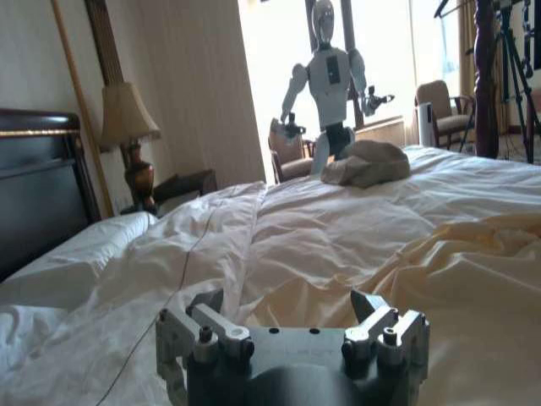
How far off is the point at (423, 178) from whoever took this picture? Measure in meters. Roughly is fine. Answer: 1.1 m
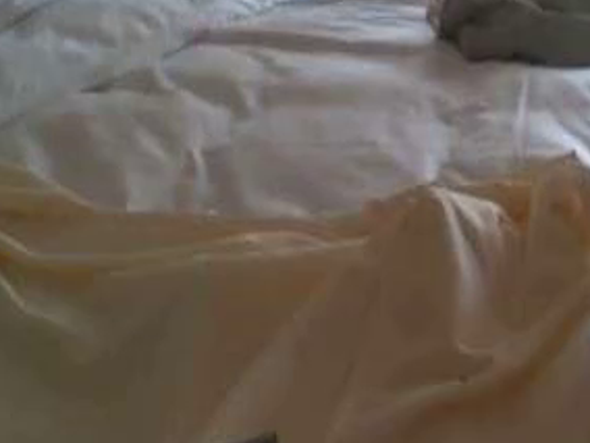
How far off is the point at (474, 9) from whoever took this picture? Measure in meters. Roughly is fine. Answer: 1.1 m
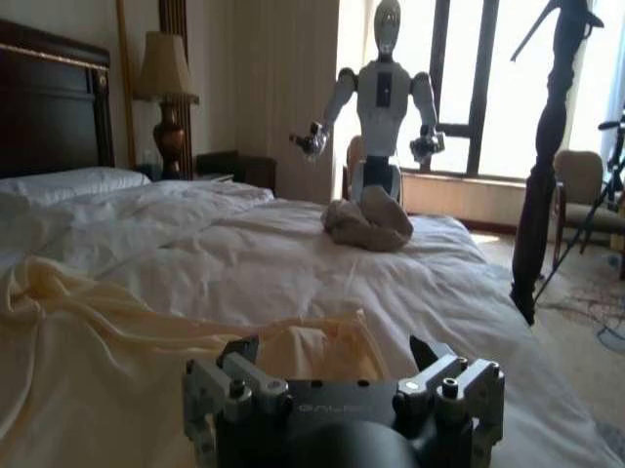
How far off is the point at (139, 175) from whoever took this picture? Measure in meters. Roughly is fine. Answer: 1.8 m
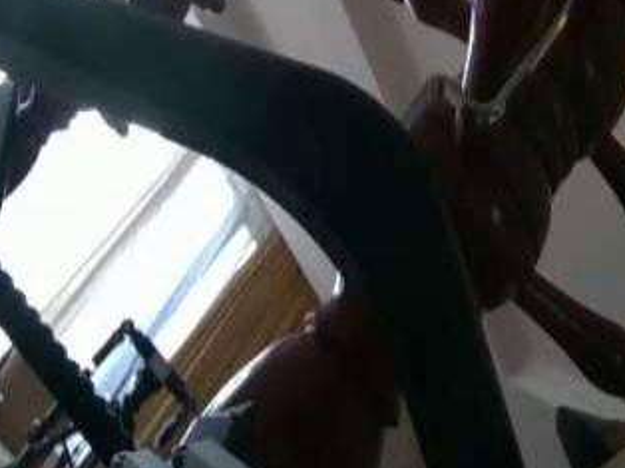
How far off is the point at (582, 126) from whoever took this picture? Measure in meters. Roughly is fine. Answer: 0.3 m
